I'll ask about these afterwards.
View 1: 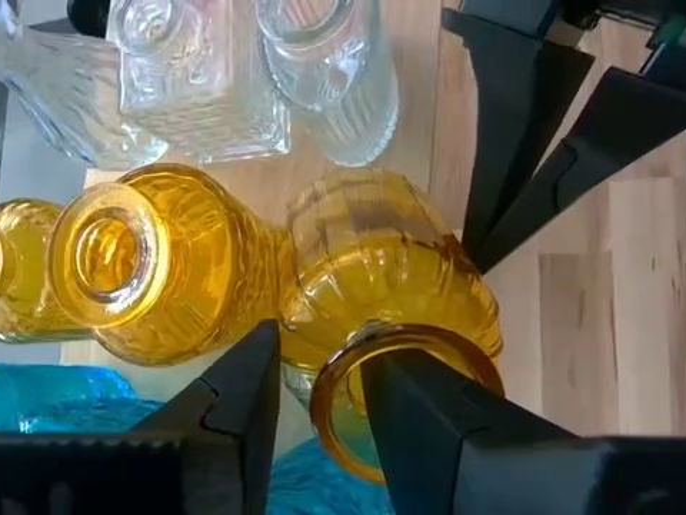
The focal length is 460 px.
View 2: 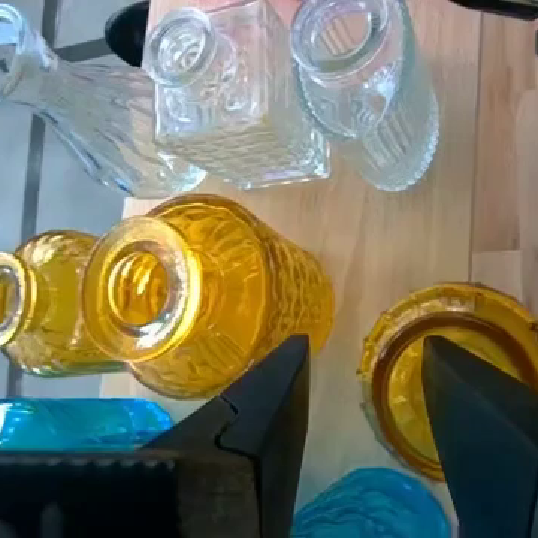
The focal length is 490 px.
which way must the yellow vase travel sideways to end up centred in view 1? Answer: right
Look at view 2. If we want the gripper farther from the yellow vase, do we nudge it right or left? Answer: right
